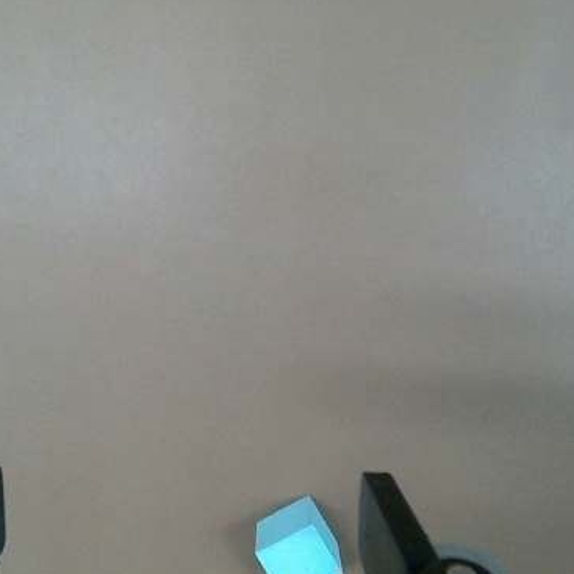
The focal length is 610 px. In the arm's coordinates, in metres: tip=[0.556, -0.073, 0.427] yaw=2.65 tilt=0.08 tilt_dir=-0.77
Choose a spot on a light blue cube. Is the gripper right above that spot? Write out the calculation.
Light blue cube: at (299, 552)
Spot straight below the gripper: (244, 308)
Offset right in the picture ≈ 0.048 m
Offset up in the picture ≈ -0.221 m
Picture right, in the arm's axes = (cos(yaw), sin(yaw)) = (cos(2.65), sin(2.65)) = (-0.882, 0.472)
Picture up, in the arm's axes = (-sin(yaw), cos(yaw)) = (-0.472, -0.882)
Move = offset right × picture right + offset up × picture up = 0.048 × (-0.882, 0.472) + (-0.221) × (-0.472, -0.882) = (0.062, 0.218) m
New position = tip + move = (0.556, -0.073) + (0.062, 0.218) = (0.618, 0.145) m
Length of the move = √(0.062² + 0.218²) = 0.227 m
Lined up (within 0.02 m)? 0.227 ≥ 0.02, so no
